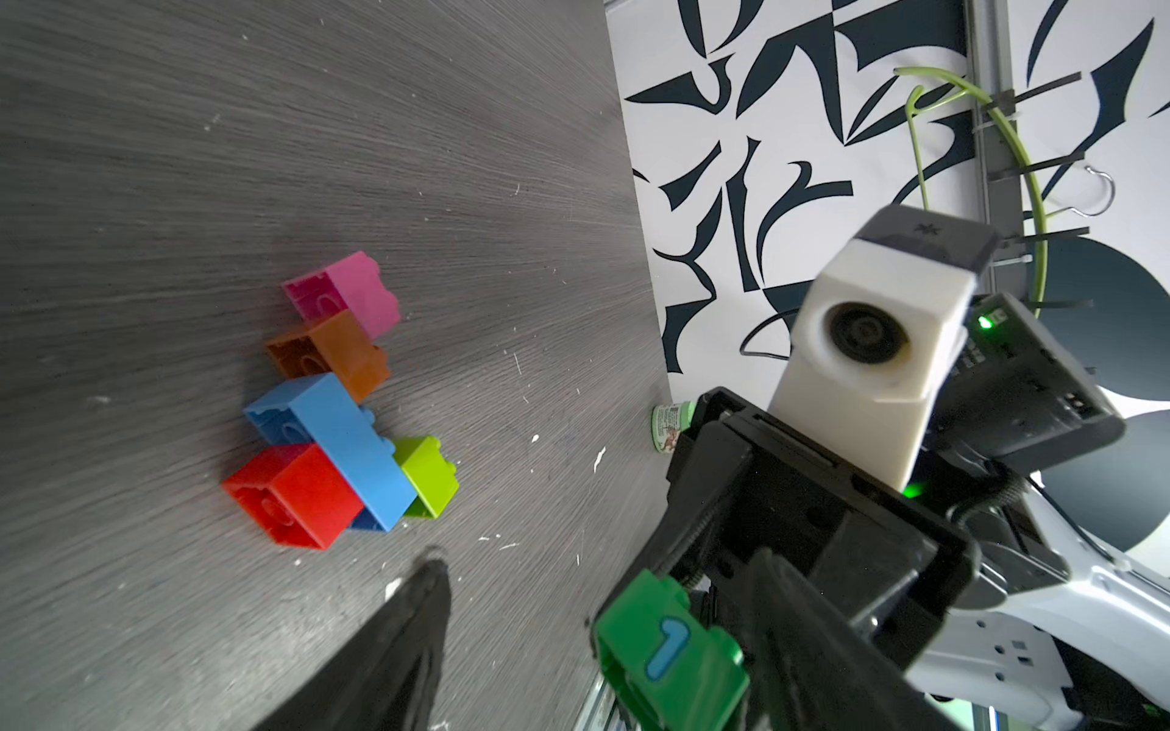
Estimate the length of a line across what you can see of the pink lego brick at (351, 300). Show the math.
Real size ~ 3.6 cm
Opposite edges: (306, 320), (384, 287)
Size in pixels = sqrt((384 - 306)**2 + (320 - 287)**2) = 85 px
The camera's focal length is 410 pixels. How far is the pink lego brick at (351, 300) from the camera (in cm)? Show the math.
Distance = focal length * real size / size in pixels = 410 * 3.6 / 85 = 17.4 cm
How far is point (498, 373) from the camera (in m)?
0.29
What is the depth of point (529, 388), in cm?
32.6
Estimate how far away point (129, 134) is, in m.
0.14
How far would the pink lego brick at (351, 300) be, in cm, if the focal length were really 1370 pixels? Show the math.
Distance = focal length * real size / size in pixels = 1370 * 3.6 / 85 = 58.0 cm
